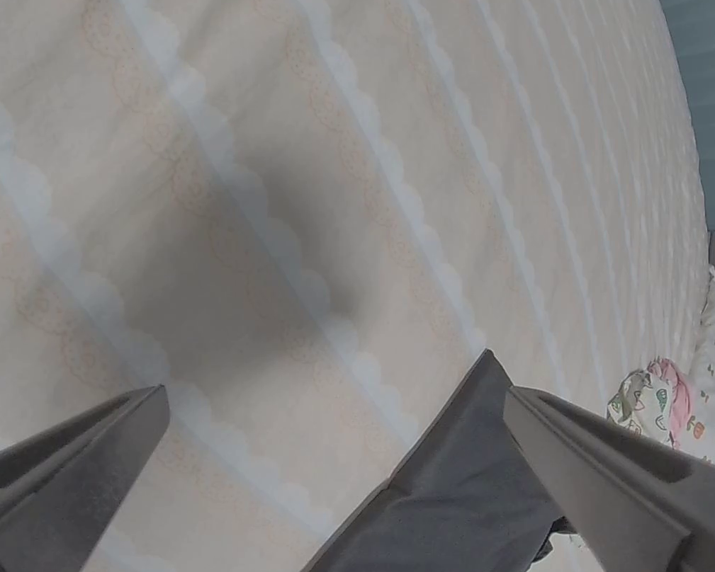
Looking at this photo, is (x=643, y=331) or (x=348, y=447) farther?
(x=643, y=331)

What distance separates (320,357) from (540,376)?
235 mm

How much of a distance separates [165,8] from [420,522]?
0.33 meters

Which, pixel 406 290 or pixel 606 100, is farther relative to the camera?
pixel 606 100

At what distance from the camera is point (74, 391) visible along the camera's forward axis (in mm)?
123

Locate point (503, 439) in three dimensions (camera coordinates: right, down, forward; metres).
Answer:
(0.115, 0.124, 0.279)

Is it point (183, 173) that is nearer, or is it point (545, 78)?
point (183, 173)

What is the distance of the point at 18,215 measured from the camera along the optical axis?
0.333ft

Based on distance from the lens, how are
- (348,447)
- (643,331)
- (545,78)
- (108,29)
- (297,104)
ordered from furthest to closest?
(643,331) > (545,78) > (348,447) > (297,104) > (108,29)

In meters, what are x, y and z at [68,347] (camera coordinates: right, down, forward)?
(-0.111, 0.029, 0.120)

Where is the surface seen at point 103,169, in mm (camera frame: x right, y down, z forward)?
(-97, -41, 117)

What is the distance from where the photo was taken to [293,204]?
16.5cm

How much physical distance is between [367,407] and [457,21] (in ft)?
0.84

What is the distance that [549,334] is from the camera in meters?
0.32

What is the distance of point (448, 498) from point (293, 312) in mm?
188

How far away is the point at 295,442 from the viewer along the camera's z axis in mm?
187

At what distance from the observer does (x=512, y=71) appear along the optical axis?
247mm

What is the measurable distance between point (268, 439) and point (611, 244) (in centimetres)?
42.5

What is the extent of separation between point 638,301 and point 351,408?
516 millimetres

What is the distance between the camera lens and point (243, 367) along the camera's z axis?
164mm

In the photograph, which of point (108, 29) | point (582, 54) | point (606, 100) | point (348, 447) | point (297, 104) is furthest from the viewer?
point (606, 100)

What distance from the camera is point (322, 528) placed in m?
0.21

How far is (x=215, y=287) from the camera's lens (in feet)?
0.50
